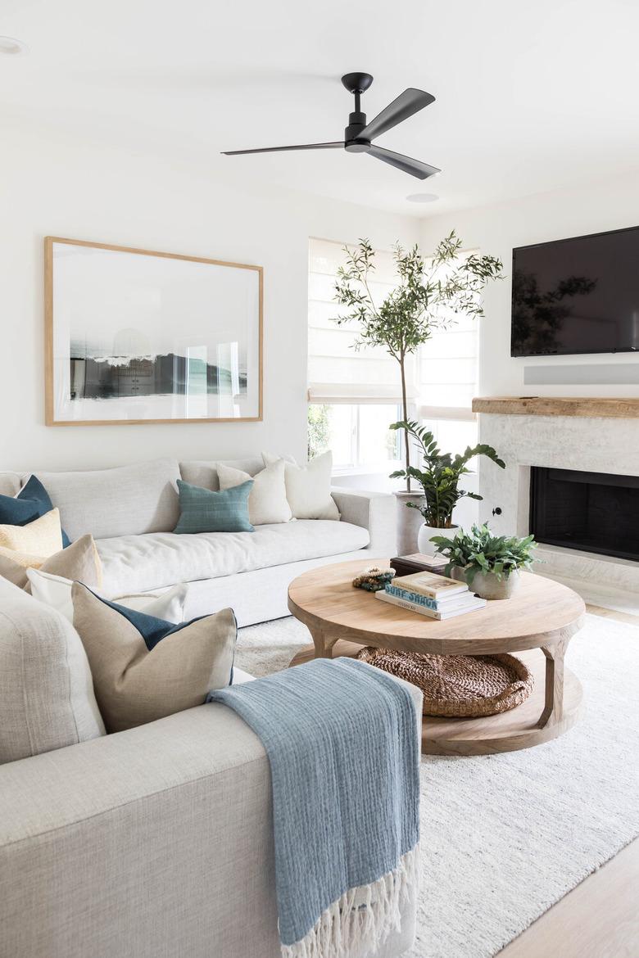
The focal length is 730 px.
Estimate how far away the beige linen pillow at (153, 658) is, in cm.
132.2
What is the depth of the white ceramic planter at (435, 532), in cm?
448.8
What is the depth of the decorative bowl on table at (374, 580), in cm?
295.7
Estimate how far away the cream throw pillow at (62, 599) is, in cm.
163.1
